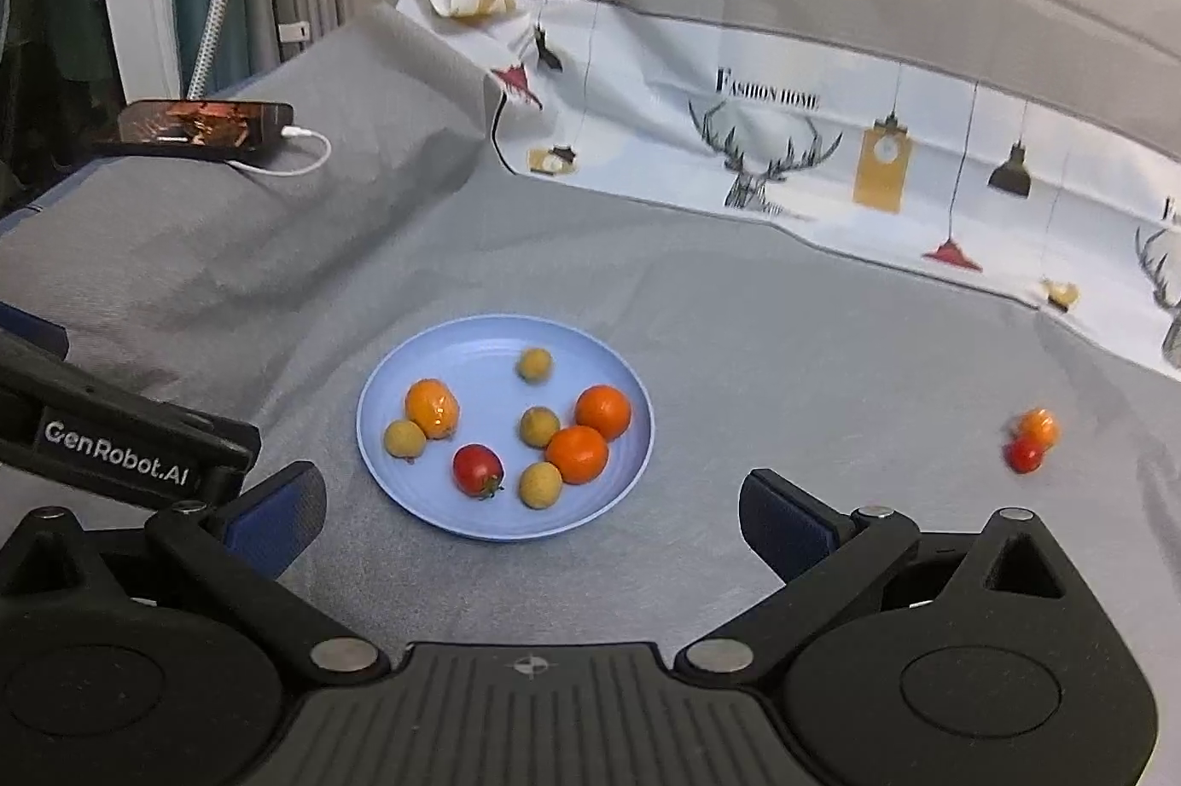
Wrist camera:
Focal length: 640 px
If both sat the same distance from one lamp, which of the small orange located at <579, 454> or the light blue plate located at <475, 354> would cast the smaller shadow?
The small orange.
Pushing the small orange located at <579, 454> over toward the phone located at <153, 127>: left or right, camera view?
Left.
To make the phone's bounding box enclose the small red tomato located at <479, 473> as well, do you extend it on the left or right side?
Right.
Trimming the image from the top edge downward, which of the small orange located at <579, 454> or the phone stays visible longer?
The small orange.
